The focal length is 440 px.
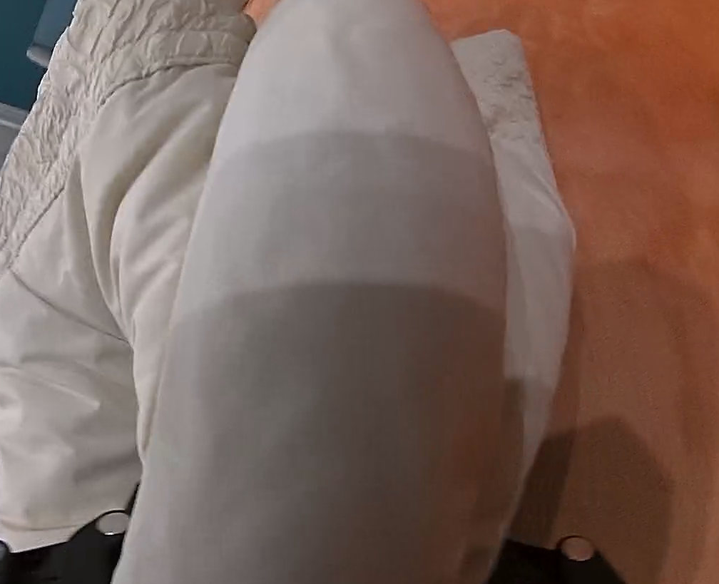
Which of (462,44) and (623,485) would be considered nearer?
(623,485)

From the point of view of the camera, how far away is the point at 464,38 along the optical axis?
19.1cm

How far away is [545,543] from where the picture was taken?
102 millimetres

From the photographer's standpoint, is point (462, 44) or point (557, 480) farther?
point (462, 44)

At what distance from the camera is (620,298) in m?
0.112

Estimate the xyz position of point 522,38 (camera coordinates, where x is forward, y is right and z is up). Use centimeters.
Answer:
(16.6, 7.8, 11.4)

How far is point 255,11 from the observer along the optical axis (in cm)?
56.7

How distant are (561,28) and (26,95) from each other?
242.9cm

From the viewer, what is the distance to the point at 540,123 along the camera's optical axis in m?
0.147

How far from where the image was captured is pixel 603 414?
10.6 centimetres

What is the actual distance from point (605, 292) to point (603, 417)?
3.6cm

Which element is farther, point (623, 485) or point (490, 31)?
point (490, 31)

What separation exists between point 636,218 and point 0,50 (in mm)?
2383

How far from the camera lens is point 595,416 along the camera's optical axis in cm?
10.7

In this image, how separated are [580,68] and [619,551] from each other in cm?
16.1

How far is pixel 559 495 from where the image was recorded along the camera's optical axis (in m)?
0.106

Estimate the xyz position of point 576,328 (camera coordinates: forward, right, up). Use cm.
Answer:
(12.1, 6.6, -0.9)

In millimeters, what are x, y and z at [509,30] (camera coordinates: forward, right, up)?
(173, 76, 123)

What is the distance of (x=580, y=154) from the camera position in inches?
5.28

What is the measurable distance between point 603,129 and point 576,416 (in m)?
0.094
